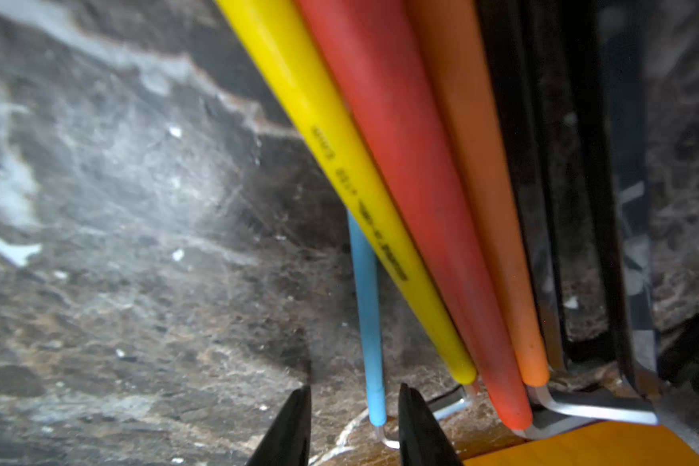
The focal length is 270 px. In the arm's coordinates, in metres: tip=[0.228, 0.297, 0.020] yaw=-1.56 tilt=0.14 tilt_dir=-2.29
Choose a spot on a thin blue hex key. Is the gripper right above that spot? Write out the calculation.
Thin blue hex key: at (370, 331)
Spot straight below the gripper: (351, 376)
Error right in the image ≈ 0.006 m
Error up in the image ≈ 0.026 m
Image right, in the arm's axes = (cos(yaw), sin(yaw)) = (cos(-1.56), sin(-1.56)) = (0.011, -1.000)
Image up, in the arm's axes = (-sin(yaw), cos(yaw)) = (1.000, 0.011)
Move = error right × image right + error up × image up = 0.006 × (0.011, -1.000) + 0.026 × (1.000, 0.011) = (0.026, -0.006) m
Goal = tip + move = (0.228, 0.297) + (0.026, -0.006) = (0.254, 0.291) m
Distance to move = √(0.026² + (-0.006)²) = 0.027 m
Lined up (within 0.02 m)? 0.027 ≥ 0.02, so no
